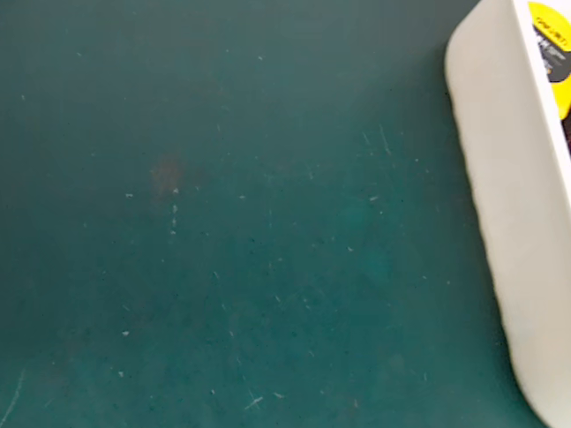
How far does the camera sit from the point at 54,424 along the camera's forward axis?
204mm

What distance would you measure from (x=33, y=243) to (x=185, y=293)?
6.4 centimetres

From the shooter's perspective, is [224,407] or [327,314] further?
[327,314]

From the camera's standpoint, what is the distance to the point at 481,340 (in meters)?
0.302

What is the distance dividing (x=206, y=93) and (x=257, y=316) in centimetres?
9.9

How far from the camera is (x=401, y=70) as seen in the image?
13.21 inches

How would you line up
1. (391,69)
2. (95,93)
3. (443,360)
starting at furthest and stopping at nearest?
(391,69), (443,360), (95,93)

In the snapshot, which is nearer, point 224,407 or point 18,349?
point 18,349

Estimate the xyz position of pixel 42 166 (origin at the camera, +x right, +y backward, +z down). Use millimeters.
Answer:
(-100, -232, -18)

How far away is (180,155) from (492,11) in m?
0.165

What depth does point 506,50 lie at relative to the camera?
0.297m

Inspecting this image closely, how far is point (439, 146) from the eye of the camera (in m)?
0.330

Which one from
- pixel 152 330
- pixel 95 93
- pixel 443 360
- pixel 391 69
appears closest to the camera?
pixel 152 330

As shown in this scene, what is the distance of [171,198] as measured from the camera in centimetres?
25.2

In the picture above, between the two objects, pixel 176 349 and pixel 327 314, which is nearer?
pixel 176 349

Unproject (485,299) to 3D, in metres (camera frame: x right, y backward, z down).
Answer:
(0.096, -0.311, 0.041)

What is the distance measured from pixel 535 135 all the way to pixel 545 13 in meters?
0.098

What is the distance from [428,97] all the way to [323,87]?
2.54 inches

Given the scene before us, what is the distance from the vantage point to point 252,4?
305 mm

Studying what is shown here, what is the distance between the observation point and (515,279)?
0.964 ft

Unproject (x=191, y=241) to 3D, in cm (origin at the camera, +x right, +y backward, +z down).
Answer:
(-4.2, -25.1, 1.1)

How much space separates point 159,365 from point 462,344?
0.489ft

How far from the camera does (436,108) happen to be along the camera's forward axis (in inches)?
13.31
